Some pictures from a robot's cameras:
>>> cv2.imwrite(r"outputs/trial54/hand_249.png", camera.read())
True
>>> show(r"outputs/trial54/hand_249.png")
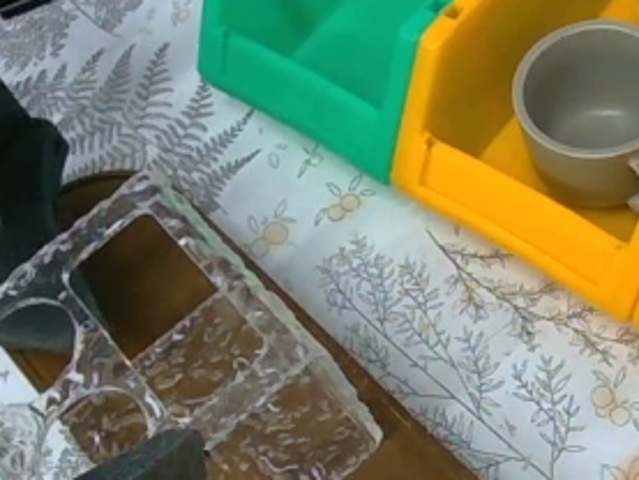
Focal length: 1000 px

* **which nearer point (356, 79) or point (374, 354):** Point (374, 354)
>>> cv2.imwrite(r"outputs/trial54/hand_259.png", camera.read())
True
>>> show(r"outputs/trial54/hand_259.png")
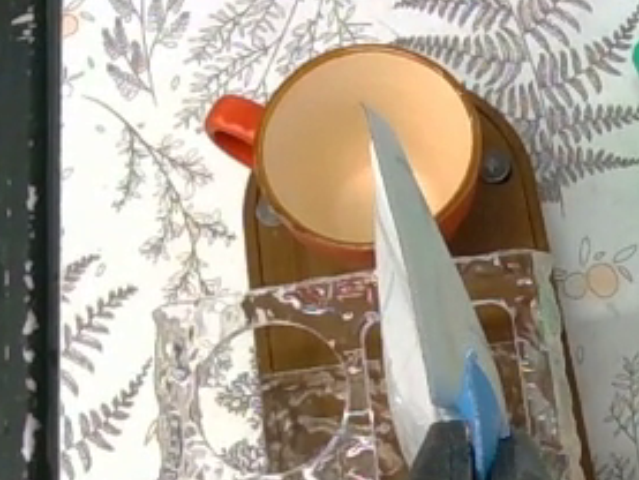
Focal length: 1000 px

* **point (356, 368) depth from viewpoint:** 9.4 inches
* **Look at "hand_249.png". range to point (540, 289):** 16.1 inches
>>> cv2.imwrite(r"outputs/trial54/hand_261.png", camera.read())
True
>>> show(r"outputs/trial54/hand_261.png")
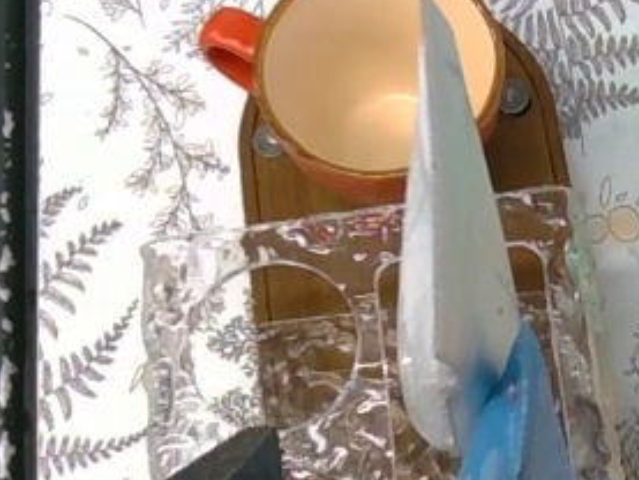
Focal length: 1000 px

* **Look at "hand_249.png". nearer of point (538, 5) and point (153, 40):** Point (538, 5)
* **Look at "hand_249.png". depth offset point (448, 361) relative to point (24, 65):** -6.7 inches
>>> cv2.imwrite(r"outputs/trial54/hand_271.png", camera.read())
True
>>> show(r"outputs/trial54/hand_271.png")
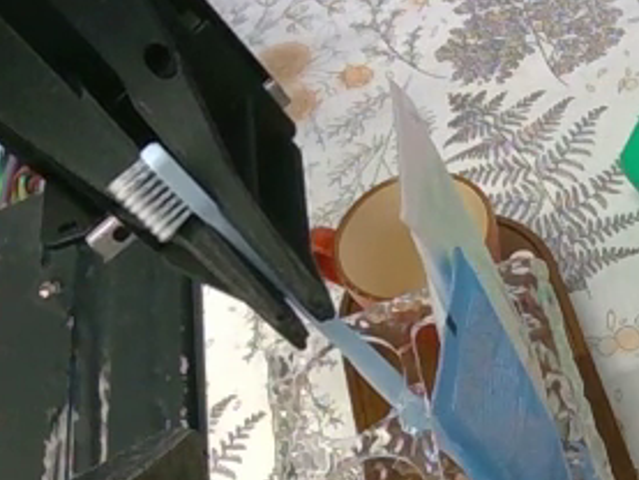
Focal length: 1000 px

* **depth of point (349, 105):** 22.7 inches
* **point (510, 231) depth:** 17.6 inches
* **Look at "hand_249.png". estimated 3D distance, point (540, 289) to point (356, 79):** 5.9 inches
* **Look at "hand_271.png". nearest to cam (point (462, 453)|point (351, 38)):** Point (462, 453)
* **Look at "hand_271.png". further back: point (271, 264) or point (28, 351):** Point (28, 351)
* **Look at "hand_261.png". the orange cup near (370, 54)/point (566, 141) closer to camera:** The orange cup near (370, 54)
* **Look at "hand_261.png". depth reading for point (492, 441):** 5.4 inches
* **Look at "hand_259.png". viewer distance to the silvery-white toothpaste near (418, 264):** 6.0 inches
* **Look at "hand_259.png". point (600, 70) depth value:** 14.7 inches
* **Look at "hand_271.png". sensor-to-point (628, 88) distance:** 19.9 inches
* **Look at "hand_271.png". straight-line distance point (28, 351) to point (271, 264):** 11.9 inches
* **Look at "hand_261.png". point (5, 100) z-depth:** 14.8 inches
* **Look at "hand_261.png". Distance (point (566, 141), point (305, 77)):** 4.3 inches
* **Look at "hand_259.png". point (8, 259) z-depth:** 15.4 inches
